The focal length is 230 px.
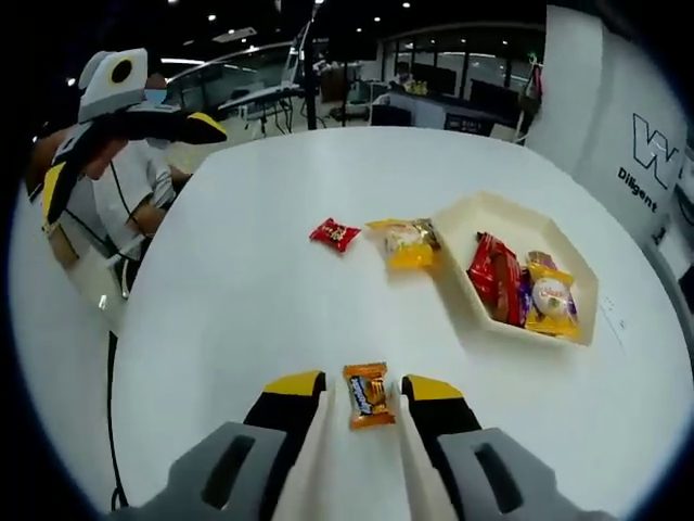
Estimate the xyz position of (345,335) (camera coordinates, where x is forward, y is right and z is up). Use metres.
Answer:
(0.162, -0.011, -0.047)

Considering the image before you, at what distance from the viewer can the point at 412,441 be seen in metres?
0.060

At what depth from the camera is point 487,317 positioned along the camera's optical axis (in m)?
0.136

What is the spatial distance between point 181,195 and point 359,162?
0.342 metres

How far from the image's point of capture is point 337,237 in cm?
21.4

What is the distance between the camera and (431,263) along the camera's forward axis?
0.194 m

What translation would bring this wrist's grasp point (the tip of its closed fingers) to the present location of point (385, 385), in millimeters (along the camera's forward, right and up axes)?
(10, 5, -20)

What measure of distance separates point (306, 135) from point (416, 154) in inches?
11.50

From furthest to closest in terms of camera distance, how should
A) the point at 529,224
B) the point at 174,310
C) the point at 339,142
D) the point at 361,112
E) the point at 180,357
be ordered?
the point at 361,112 > the point at 339,142 > the point at 529,224 > the point at 174,310 > the point at 180,357

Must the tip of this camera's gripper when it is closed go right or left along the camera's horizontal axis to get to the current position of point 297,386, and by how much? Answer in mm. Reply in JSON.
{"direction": "left", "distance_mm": 38}

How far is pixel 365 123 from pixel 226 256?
13.080 feet

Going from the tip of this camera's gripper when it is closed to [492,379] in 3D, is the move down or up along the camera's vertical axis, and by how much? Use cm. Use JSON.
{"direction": "down", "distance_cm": 2.5}

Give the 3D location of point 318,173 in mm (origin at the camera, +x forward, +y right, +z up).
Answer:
(337, -67, 156)

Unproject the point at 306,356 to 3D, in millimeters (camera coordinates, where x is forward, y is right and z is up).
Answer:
(150, -38, -60)

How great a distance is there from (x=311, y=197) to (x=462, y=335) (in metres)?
0.242

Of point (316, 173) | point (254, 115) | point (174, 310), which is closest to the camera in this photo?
point (174, 310)

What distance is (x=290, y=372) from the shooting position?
141 millimetres

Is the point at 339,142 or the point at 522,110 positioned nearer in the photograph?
the point at 339,142

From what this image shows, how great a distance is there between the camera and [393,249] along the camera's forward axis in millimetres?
207

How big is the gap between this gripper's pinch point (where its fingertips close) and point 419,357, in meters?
0.039

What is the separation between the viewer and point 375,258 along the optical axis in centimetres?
21.4

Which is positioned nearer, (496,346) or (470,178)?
(496,346)

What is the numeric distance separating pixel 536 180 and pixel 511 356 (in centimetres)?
51.8

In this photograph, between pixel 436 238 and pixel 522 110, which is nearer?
pixel 436 238

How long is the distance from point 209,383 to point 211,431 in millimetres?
37

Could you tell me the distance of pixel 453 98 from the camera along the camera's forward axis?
213.9cm

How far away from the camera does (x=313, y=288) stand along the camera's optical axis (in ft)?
0.622
